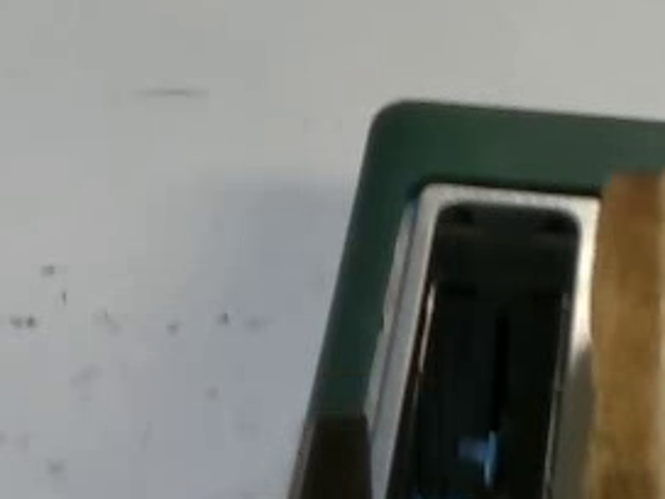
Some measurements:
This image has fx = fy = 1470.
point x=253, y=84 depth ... 62.0 centimetres
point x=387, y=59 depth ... 62.3 centimetres
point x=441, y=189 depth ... 36.6 centimetres
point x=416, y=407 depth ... 34.6 centimetres
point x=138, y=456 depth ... 51.6 centimetres
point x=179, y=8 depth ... 65.1 centimetres
